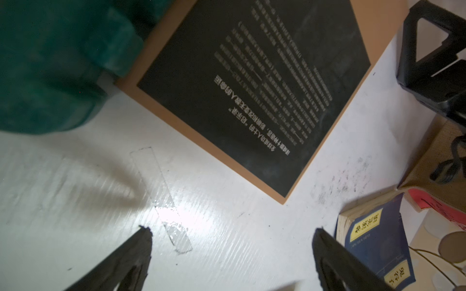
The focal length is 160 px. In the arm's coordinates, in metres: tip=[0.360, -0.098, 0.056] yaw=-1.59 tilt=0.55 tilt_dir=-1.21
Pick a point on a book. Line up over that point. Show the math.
Book: at (371, 234)
Spot straight below the gripper: (207, 199)
Error right in the picture ≈ 0.268 m
Error up in the picture ≈ -0.131 m
Picture right, in the arm's axes = (cos(yaw), sin(yaw)) = (cos(-1.59), sin(-1.59)) = (-0.019, -1.000)
Picture up, in the arm's axes = (-sin(yaw), cos(yaw)) = (1.000, -0.019)
Move = error right × picture right + error up × picture up = 0.268 × (-0.019, -1.000) + (-0.131) × (1.000, -0.019) = (-0.136, -0.266) m
Goal = tip + move = (0.360, -0.098) + (-0.136, -0.266) = (0.224, -0.364) m
Distance to move = √((-0.136)² + (-0.266)²) = 0.299 m
Already lined up (within 0.02 m)? 0.299 ≥ 0.02, so no
